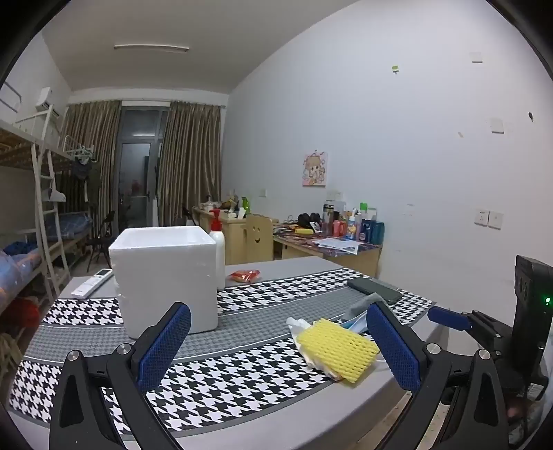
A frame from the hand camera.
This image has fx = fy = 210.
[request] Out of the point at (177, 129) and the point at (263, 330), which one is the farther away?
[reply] the point at (177, 129)
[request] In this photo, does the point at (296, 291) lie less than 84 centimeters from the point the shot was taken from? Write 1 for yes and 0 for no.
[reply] 1
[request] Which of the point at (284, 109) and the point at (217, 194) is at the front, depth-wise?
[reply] the point at (284, 109)
